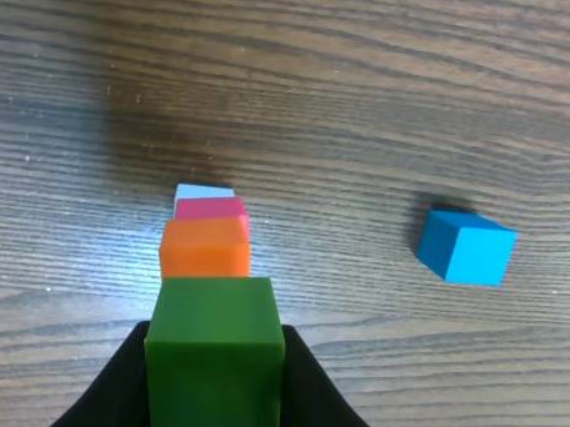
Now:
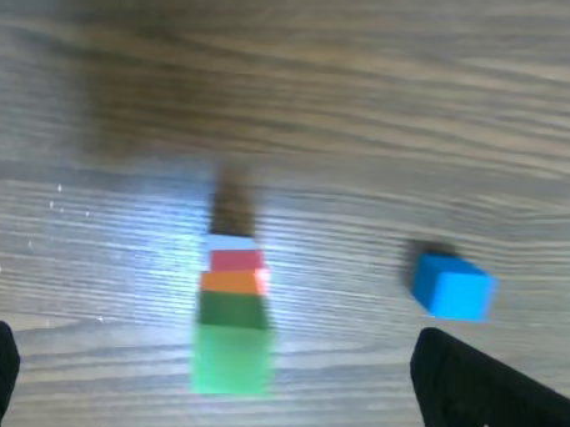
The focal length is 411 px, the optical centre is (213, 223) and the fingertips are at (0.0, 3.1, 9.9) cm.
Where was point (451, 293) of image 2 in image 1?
[471, 252]
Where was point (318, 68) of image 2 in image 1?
out of view
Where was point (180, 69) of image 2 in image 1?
out of view
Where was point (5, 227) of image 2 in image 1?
out of view
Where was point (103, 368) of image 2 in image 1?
[52, 349]
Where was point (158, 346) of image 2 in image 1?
[118, 321]
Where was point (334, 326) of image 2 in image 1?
[329, 295]
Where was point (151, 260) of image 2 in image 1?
[109, 216]
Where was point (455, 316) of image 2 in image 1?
[472, 282]
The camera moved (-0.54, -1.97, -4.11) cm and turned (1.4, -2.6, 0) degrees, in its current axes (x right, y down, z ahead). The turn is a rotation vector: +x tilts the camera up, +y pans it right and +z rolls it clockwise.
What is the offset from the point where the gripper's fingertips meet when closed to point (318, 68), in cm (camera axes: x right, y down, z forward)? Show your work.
Match in image 1: out of view, so can't triangulate
Depth ~ 21.1 cm
Right of the camera = (x - centre x) * depth / focal length = (318 - 213) * 21.1 / 411 = 5.4 cm
Down from the camera = (y - centre y) * depth / focal length = (68 - 223) * 21.1 / 411 = -8.0 cm
From the fingertips = (right, down, depth) - fingertips = (5.4, -8.0, 21.1) - (0.0, 3.1, 9.9) = (5.4, -11.1, 11.2) cm
Would closing now pinch that exact spot? no
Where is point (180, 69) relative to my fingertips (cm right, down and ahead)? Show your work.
Match in image 1: out of view, so can't triangulate
Depth ~ 21.1 cm
Right of the camera = (x - centre x) * depth / focal length = (180 - 213) * 21.1 / 411 = -1.7 cm
Down from the camera = (y - centre y) * depth / focal length = (69 - 223) * 21.1 / 411 = -7.9 cm
From the fingertips = (right, down, depth) - fingertips = (-1.7, -7.9, 21.1) - (0.0, 3.1, 9.9) = (-1.7, -11.0, 11.2) cm
Would closing now pinch that exact spot? no
